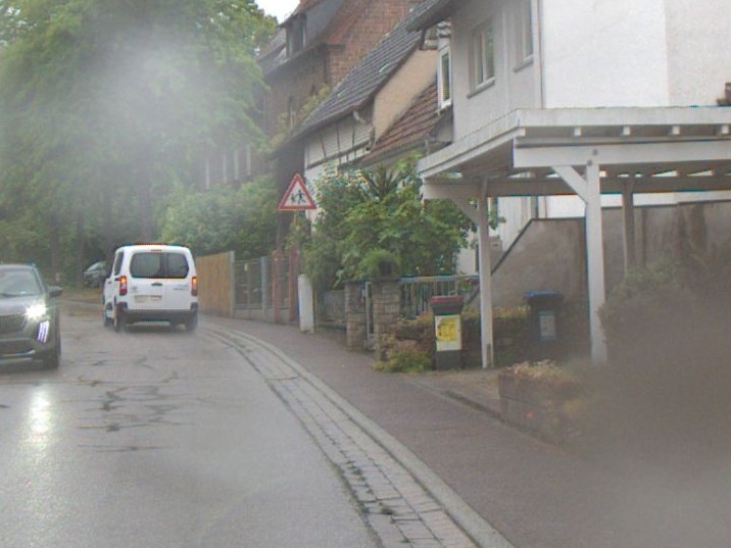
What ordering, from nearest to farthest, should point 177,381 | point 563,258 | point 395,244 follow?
point 177,381 < point 563,258 < point 395,244

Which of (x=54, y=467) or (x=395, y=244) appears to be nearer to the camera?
(x=54, y=467)

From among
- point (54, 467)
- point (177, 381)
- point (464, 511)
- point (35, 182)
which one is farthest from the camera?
point (35, 182)

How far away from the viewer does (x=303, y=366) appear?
23.5 metres

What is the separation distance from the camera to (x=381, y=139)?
39586 mm

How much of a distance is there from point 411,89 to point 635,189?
61.5 feet

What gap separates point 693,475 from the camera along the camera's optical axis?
9960 millimetres

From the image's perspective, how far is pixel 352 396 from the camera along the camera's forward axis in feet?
59.6

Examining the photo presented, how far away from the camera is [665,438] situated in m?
10.6

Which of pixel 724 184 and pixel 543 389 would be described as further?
pixel 724 184

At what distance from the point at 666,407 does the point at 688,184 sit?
10.1 m

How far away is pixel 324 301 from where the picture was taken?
105 feet

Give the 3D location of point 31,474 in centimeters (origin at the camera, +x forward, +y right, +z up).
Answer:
(1187, -243, -138)

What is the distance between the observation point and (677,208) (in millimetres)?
22896

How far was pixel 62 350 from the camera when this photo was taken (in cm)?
2474

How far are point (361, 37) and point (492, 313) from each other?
164ft

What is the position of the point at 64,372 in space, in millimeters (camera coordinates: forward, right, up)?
(22926, -4209, -1316)

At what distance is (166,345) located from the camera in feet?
94.6

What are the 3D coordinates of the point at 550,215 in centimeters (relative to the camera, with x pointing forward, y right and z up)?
(2634, 294, 88)

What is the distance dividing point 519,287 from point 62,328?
7.10 m

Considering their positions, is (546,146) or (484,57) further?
(484,57)

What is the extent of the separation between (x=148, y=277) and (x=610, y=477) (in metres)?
24.6

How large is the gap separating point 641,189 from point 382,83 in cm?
1860
